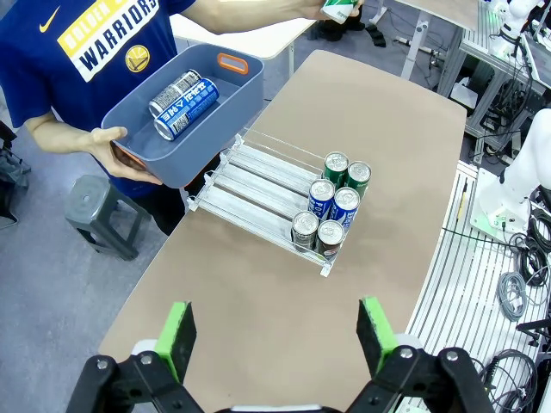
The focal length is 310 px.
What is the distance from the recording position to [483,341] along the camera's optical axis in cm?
69.7

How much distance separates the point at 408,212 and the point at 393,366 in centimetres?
71.2

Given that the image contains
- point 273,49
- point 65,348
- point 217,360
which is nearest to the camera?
point 217,360

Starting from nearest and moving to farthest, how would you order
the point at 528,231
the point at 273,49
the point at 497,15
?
the point at 528,231
the point at 273,49
the point at 497,15

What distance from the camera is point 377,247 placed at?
70.4cm

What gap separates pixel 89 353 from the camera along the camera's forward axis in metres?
1.37

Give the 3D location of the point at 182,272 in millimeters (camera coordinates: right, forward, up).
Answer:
(-219, 693, -149)

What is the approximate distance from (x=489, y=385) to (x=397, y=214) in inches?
22.20

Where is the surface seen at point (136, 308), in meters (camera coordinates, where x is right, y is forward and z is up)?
(-0.330, 0.655, -0.235)

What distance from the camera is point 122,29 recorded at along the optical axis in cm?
51.1

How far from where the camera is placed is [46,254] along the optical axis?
5.358 feet

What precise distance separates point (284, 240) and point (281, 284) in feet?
0.33

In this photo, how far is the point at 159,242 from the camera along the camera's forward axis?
5.498 feet

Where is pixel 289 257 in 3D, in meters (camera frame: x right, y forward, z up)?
(0.030, 0.702, -0.112)

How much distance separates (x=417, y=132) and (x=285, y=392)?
79.1cm

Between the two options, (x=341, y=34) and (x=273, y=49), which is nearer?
(x=273, y=49)

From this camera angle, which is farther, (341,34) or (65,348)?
(341,34)

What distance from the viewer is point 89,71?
0.50 metres

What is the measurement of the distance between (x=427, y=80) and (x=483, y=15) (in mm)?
774

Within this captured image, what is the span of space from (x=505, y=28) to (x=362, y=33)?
1586 millimetres

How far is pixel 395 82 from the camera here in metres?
0.95

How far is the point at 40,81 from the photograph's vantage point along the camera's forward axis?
45.1cm

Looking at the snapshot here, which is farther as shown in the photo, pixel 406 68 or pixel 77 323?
pixel 406 68
